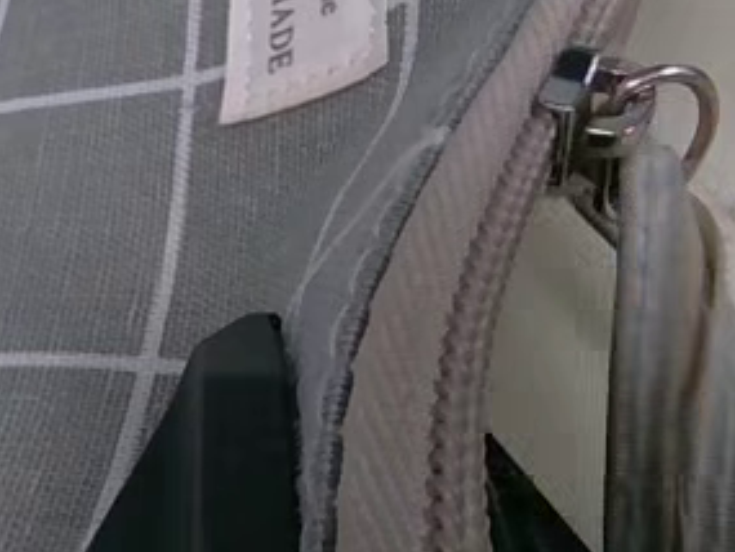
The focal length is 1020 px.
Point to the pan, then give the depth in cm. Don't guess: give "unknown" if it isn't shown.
unknown

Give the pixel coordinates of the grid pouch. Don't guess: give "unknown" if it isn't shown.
(150, 215)

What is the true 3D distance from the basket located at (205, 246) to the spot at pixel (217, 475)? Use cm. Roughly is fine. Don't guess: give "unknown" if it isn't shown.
unknown

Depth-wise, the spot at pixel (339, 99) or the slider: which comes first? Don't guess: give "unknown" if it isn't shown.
slider

